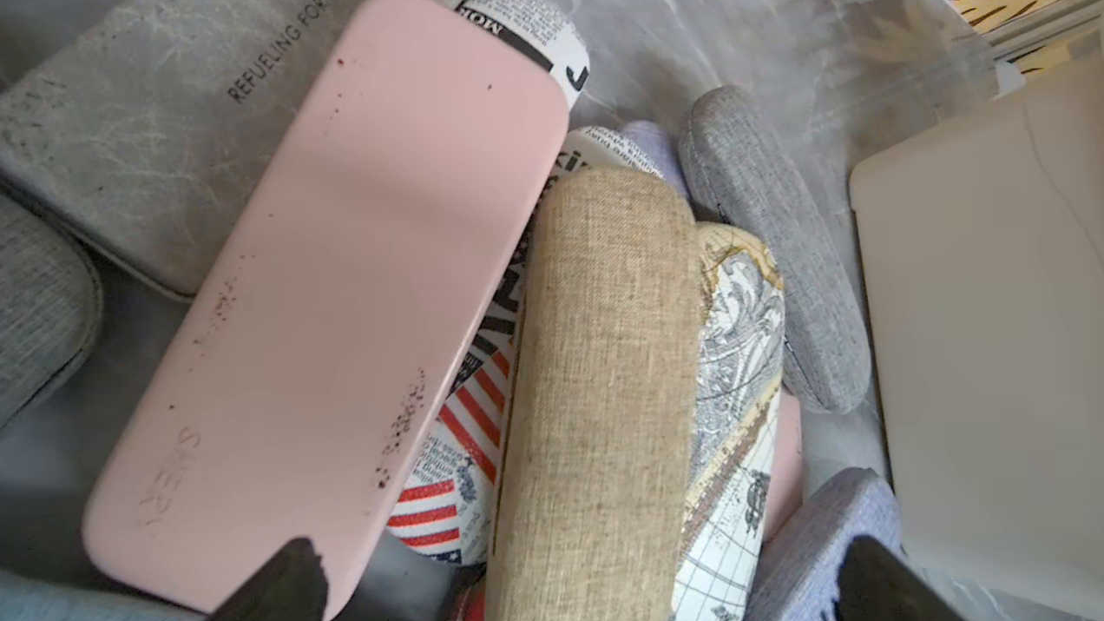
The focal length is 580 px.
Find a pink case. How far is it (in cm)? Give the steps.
Position in the image: (335, 285)
Endpoints: (215, 260), (452, 378)
Size in pixels = √((452 − 215)² + (378 − 260)²) = 265 px
True size ≈ 6.8 cm
Depth = focal length × true size / size in pixels = 580 × 6.8 / 265 = 14.9 cm
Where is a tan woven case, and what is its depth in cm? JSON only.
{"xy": [596, 432], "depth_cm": 17.3}
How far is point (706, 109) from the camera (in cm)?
27.0
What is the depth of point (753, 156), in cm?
27.0
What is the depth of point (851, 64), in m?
0.496
